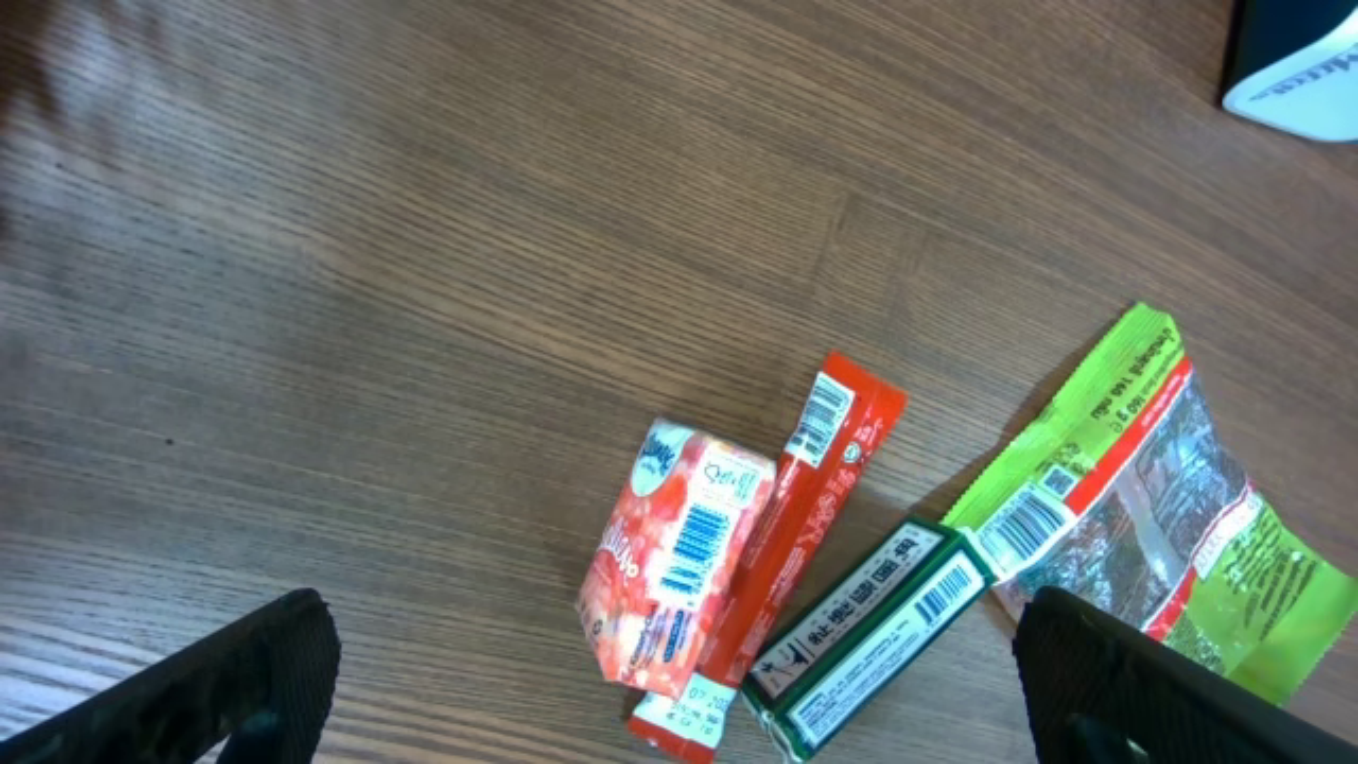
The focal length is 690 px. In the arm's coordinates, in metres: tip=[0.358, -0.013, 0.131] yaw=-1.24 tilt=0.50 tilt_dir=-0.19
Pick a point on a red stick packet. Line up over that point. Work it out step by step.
Red stick packet: at (856, 404)
Spot straight below the gripper: (565, 469)
Offset right in the picture: about 0.105 m
Offset up in the picture: about 0.022 m
Picture right, in the arm's axes = (cos(yaw), sin(yaw)) = (cos(-1.24), sin(-1.24)) = (0.325, -0.946)
Picture up, in the arm's axes = (-sin(yaw), cos(yaw)) = (0.946, 0.325)
Move = offset right * picture right + offset up * picture up = 0.105 * (0.325, -0.946) + 0.022 * (0.946, 0.325) = (0.055, -0.092) m
Goal = tip + move = (0.358, -0.013) + (0.055, -0.092) = (0.413, -0.105) m
Length of the move = sqrt(0.055^2 + (-0.092)^2) = 0.107 m
Already lined up (within 0.02 m)? 0.107 >= 0.02, so no
